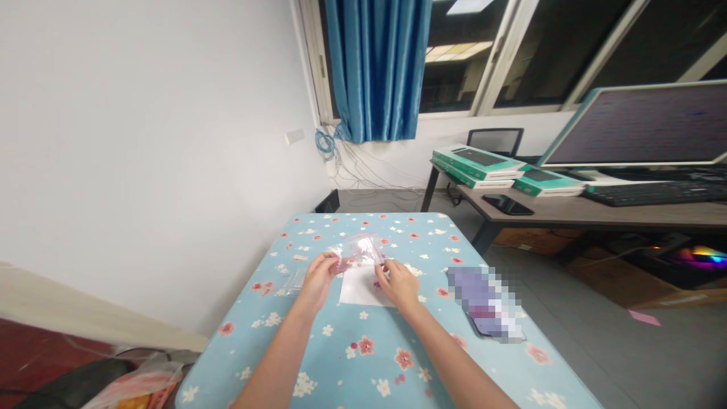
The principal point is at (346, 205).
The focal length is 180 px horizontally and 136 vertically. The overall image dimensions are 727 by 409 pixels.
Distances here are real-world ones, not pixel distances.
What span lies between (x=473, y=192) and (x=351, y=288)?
64.9 centimetres

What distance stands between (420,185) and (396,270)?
6.963 feet

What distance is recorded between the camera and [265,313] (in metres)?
0.38

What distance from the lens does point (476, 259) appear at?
1.574 feet

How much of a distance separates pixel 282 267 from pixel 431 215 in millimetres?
548

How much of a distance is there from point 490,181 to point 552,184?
0.18 meters

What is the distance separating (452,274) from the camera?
430mm

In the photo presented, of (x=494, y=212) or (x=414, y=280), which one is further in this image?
(x=494, y=212)

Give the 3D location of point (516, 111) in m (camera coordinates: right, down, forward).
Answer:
(1.679, -1.242, 1.796)

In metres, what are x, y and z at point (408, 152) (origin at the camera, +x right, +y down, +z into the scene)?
(0.671, -0.776, 1.984)

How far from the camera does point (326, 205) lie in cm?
150.2

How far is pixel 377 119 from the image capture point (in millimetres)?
1667

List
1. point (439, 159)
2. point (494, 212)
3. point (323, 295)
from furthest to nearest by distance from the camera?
1. point (439, 159)
2. point (494, 212)
3. point (323, 295)

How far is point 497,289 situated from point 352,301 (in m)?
0.32

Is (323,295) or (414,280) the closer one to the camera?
(323,295)

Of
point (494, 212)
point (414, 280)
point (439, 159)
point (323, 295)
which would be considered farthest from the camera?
point (439, 159)

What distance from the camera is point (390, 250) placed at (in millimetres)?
522

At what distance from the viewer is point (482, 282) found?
1.317 ft

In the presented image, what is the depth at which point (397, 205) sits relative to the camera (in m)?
2.01

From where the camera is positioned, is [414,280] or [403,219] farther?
[403,219]

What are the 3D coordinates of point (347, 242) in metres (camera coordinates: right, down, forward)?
(0.000, 0.153, 0.570)

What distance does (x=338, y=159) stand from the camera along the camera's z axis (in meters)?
2.06

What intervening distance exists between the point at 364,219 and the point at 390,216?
0.10 m
